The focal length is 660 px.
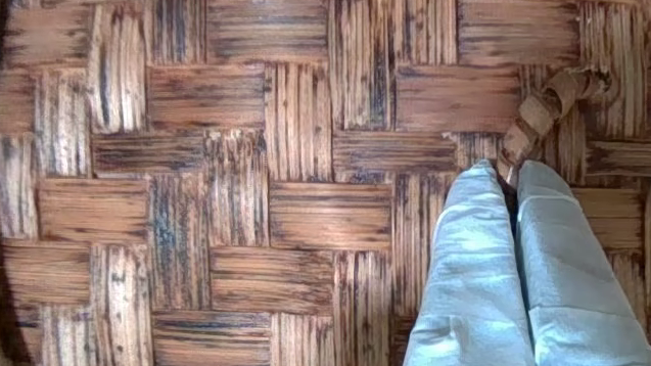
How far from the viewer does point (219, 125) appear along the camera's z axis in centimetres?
14.9

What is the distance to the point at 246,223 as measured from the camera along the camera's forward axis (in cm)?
14.9

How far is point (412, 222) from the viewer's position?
0.144 metres

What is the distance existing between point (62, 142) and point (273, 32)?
0.169 feet

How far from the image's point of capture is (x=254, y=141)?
14.8 centimetres

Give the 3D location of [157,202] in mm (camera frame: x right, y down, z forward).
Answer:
(-35, 4, 152)

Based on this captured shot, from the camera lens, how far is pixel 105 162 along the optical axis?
0.153 meters

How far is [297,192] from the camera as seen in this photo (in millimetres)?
147

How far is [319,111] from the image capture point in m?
0.147

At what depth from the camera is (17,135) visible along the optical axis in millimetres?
156

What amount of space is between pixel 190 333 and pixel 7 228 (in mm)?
45

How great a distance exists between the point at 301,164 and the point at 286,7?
3.4cm

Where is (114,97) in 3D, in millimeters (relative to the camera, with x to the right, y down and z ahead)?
(-45, -19, 154)

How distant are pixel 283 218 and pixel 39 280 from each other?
55 millimetres

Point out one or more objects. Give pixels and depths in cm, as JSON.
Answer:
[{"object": "lid", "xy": [285, 129], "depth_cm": 14.7}]
